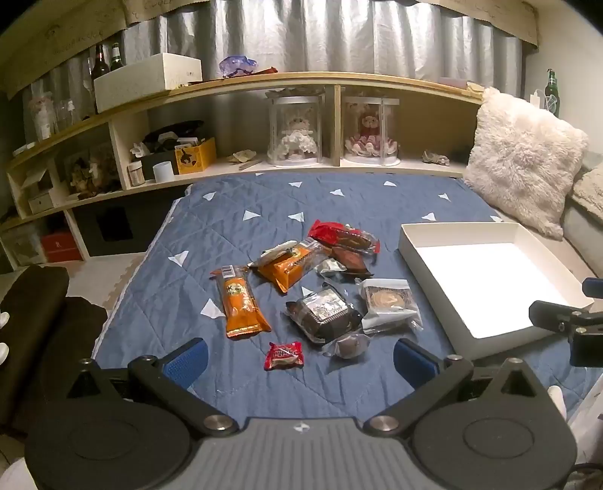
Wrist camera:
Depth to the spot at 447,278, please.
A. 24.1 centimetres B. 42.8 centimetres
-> B
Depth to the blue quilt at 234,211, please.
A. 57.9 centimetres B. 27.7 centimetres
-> A
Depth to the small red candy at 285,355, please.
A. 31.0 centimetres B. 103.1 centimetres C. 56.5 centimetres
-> A
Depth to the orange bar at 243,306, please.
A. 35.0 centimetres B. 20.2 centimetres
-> A
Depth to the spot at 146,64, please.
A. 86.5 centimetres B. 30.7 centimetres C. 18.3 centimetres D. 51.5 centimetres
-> D
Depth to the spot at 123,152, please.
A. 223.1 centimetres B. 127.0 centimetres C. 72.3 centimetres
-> C
